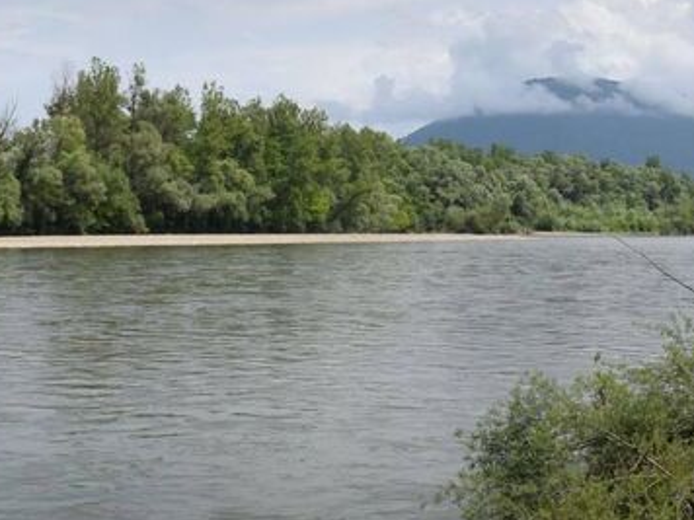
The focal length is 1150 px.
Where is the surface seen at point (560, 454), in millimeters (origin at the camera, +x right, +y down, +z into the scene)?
(2270, 2072, 12242)

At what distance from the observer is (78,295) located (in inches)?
1911

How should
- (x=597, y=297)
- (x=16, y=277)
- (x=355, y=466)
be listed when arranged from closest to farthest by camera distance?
(x=355, y=466) < (x=597, y=297) < (x=16, y=277)

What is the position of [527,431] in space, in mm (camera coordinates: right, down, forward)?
(1954, 1859, 12479)

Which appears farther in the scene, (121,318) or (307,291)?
(307,291)

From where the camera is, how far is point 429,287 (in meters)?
57.9

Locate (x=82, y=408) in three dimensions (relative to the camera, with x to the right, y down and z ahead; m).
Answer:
(-5.02, 2.81, 21.97)

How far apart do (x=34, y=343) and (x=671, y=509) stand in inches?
967

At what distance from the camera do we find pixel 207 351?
30.7 meters

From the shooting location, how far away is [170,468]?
55.5 feet

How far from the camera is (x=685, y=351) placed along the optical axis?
1391 cm

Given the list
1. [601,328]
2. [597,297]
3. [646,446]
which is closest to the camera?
[646,446]

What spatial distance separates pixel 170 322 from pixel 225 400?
612 inches

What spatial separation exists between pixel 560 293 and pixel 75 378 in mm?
31283

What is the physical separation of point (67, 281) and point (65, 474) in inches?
1636

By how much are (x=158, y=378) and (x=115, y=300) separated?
20.8m

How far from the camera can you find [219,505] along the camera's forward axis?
14.9 metres

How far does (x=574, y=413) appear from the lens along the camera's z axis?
12731 millimetres

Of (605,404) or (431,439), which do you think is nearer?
(605,404)

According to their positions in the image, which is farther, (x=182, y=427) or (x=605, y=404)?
(x=182, y=427)

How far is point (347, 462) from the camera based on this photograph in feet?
56.9

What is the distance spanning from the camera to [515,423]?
12.7 metres

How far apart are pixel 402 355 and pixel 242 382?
6.22 m
